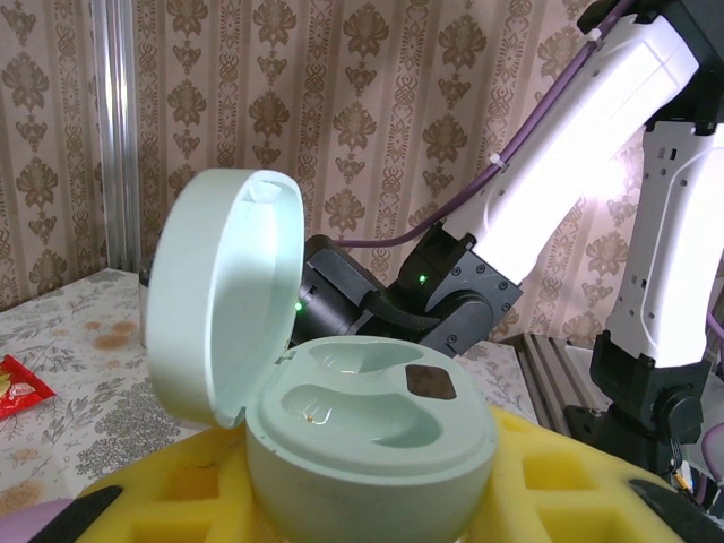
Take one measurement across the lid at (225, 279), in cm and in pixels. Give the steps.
Real span ≈ 3.6 cm
Edges: (202, 422), (243, 170)
Span in the image = √((243 - 202)² + (422 - 170)²) = 255 px
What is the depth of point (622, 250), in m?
0.68
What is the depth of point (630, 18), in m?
0.27
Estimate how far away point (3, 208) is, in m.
0.58
